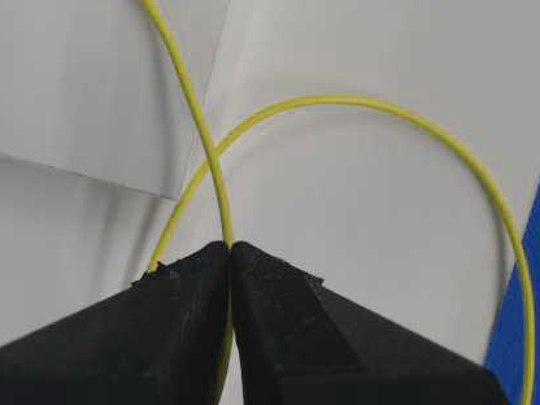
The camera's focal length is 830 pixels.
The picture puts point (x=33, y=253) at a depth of 0.209 meters.
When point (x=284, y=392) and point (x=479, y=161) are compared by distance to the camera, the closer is point (x=284, y=392).
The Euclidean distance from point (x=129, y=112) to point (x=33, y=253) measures 0.050 meters.
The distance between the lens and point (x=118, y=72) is 0.184 meters.
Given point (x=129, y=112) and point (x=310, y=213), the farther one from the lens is point (x=310, y=213).
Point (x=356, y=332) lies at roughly 0.096 meters from the camera.
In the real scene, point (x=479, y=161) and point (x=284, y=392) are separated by 0.164 meters, point to point.
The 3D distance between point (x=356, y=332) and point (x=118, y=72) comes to 0.107 meters.
